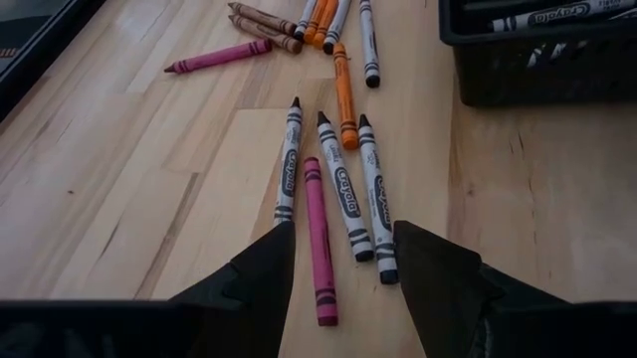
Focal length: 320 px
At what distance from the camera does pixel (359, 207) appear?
0.157 metres
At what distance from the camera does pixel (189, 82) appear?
0.249 metres
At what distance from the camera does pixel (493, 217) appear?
0.139 metres
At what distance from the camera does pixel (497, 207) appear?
0.140 metres
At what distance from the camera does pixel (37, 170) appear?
0.241 metres
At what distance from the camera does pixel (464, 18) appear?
0.200 metres
